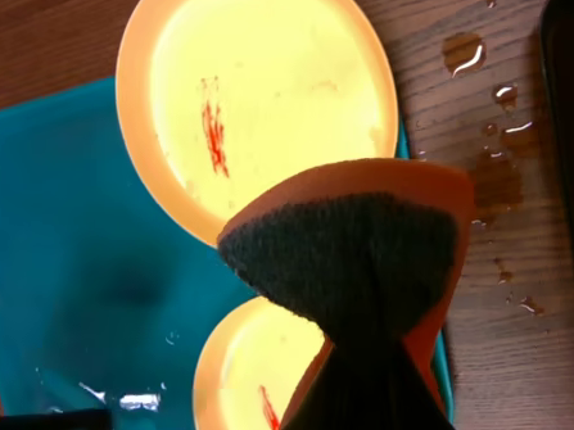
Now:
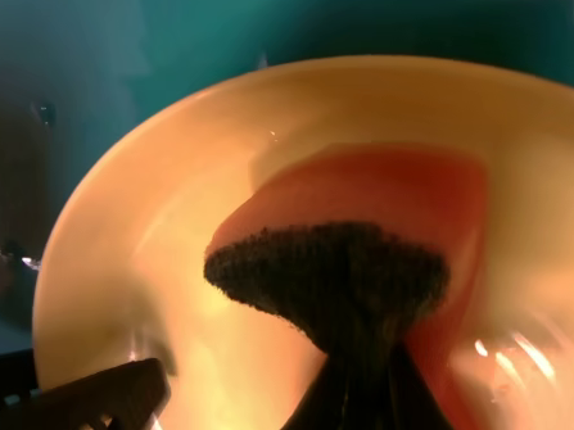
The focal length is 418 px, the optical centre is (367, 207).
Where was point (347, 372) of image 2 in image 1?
on the gripper
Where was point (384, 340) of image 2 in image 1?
on the gripper
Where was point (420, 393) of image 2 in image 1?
on the gripper
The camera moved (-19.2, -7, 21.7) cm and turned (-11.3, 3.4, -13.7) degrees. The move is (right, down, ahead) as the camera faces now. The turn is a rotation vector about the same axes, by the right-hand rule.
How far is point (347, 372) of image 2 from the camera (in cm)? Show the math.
Match in image 1: it moves with the camera, so can't triangulate
Depth by eye: about 7.5 cm
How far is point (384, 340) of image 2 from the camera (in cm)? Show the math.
Match in image 1: it moves with the camera, so can't triangulate
Depth by eye: about 8.0 cm
